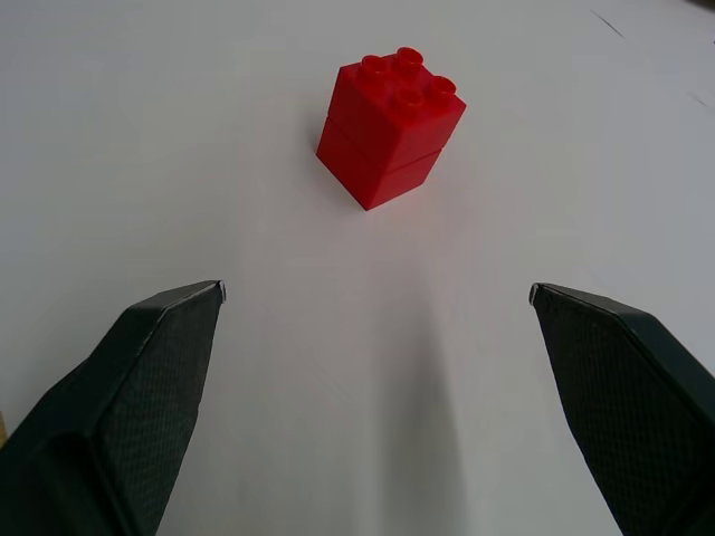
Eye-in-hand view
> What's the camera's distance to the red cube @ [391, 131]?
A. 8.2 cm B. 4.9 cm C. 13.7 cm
C. 13.7 cm
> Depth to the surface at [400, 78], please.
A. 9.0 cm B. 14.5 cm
B. 14.5 cm
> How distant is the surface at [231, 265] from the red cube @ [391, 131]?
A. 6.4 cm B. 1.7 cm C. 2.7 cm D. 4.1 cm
A. 6.4 cm
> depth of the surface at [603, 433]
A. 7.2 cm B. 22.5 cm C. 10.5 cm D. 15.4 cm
A. 7.2 cm
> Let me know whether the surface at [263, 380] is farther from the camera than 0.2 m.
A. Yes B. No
B. No
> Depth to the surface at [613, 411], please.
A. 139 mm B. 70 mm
B. 70 mm
